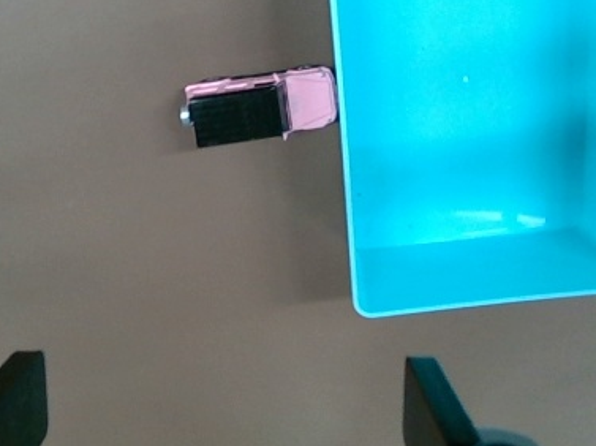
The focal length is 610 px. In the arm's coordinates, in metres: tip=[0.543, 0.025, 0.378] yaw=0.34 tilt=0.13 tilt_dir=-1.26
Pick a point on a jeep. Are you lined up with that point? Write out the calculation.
Jeep: at (255, 109)
Where the gripper would land: (254, 113)
Gap right in the picture ≈ 0.001 m
Gap up in the picture ≈ 0.003 m
Picture right, in the arm's axes = (cos(yaw), sin(yaw)) = (cos(0.34), sin(0.34)) = (0.943, 0.333)
Picture up, in the arm's axes = (-sin(yaw), cos(yaw)) = (-0.333, 0.943)
Move = gap right * picture right + gap up * picture up = 0.001 * (0.943, 0.333) + 0.003 * (-0.333, 0.943) = (0.000, 0.003) m
Goal = tip + move = (0.543, 0.025) + (0.000, 0.003) = (0.543, 0.028) m
Length of the move = sqrt(0.000^2 + 0.003^2) = 0.003 m
Lined up (within 0.02 m)? 0.003 < 0.02, so yes
